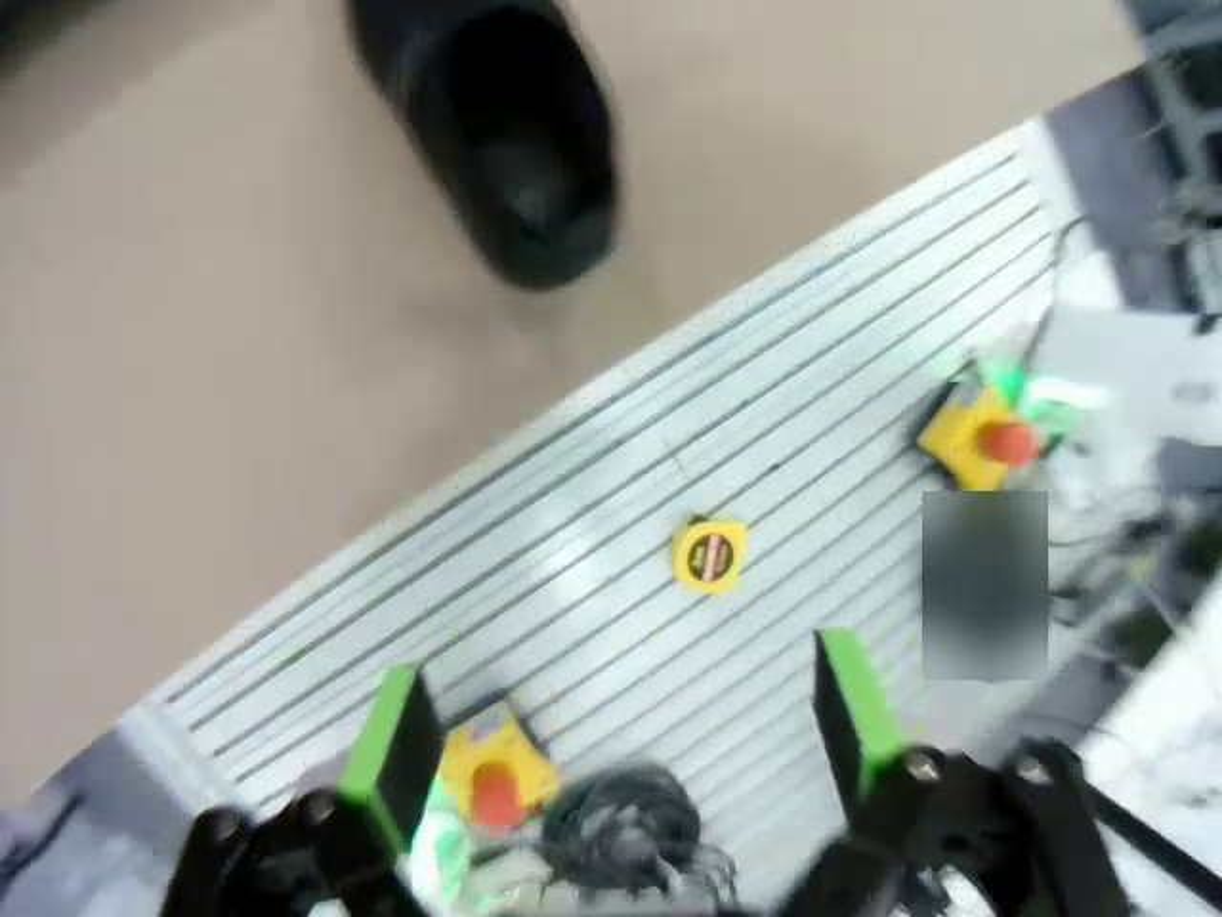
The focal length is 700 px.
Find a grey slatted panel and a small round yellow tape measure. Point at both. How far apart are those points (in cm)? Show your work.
Grey slatted panel: pixel (802, 383), depth ~ 55.7 cm
Small round yellow tape measure: pixel (709, 554), depth ~ 53.8 cm
Difference in the image plane ~ 16.0 cm
Depth difference = 55.7 - 53.8 = 1.9 cm
Total distance = sqrt(difference in the image plane**2 + depth difference**2) = sqrt(16.0**2 + 1.9**2) = 16.1 cm
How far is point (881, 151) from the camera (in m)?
0.393
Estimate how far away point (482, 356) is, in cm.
35.6
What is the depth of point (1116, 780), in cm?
61.2
